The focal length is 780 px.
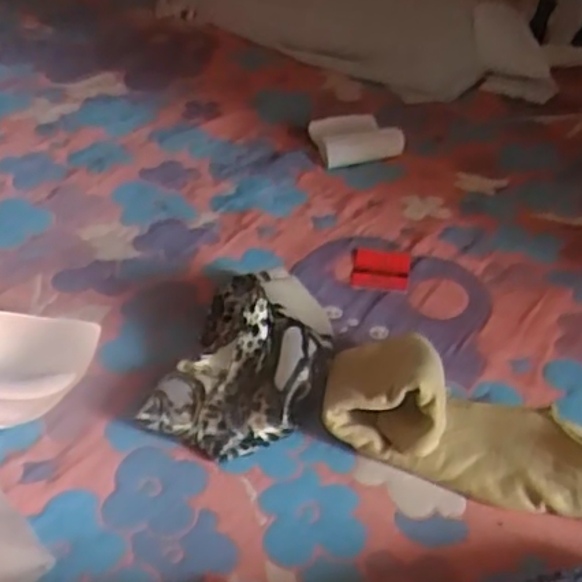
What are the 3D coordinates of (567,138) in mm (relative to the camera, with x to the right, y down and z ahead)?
(386, -209, 1132)

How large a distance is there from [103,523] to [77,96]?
2.615 feet

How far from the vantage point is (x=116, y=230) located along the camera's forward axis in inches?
35.24

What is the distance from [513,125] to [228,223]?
1.610ft

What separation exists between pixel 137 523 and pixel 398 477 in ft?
0.676

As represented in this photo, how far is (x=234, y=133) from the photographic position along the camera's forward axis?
1131 mm

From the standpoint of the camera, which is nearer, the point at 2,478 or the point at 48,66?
the point at 2,478

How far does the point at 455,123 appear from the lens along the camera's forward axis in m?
1.184

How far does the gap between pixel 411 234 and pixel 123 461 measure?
45.9 centimetres

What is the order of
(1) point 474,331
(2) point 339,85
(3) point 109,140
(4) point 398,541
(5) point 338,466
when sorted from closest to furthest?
(4) point 398,541, (5) point 338,466, (1) point 474,331, (3) point 109,140, (2) point 339,85

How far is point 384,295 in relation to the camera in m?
0.809

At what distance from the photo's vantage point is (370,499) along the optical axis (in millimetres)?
592

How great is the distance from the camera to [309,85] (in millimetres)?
1250

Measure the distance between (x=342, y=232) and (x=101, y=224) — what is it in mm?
277

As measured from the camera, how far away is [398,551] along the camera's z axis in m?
0.556

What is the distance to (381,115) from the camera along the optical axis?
121.4cm

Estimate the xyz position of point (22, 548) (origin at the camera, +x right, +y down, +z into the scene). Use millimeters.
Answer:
(-181, 174, 506)

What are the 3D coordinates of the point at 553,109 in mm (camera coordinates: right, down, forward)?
(382, -259, 1183)

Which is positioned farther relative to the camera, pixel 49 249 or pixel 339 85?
pixel 339 85

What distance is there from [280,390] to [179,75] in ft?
2.530

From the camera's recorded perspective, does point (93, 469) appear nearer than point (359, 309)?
Yes

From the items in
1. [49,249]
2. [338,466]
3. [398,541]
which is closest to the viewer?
[398,541]

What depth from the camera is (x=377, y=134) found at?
3.521 feet
